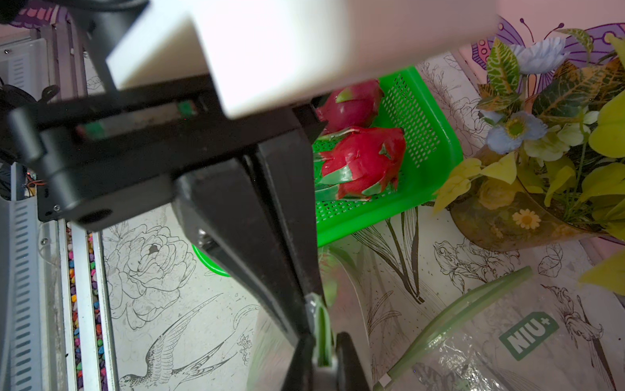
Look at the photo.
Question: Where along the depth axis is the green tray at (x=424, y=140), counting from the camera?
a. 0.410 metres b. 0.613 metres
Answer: a.

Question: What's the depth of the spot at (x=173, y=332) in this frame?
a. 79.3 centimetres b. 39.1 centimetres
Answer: b.

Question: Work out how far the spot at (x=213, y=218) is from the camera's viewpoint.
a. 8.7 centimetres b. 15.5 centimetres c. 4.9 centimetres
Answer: a.

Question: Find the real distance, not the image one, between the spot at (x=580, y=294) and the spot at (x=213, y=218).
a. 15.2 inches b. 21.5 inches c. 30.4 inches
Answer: b.

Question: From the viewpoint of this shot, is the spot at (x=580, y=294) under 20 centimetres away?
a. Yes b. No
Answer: b.

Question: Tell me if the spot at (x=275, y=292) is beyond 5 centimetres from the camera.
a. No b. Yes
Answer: b.

